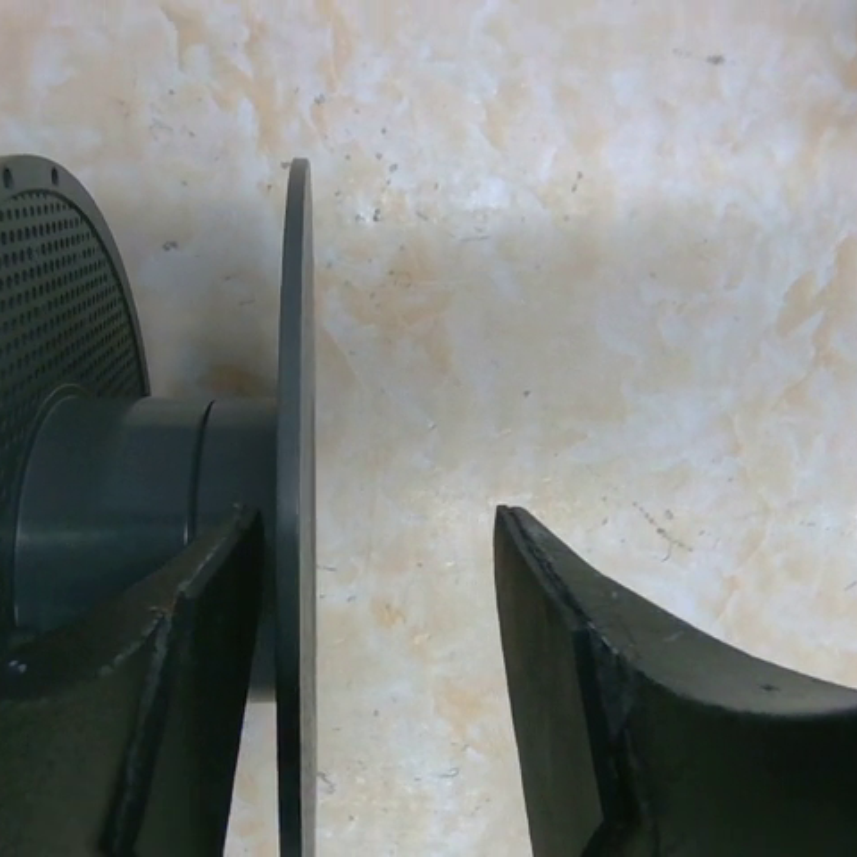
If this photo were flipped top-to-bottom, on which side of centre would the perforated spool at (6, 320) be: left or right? left
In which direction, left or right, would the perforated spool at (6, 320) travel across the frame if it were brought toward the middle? right
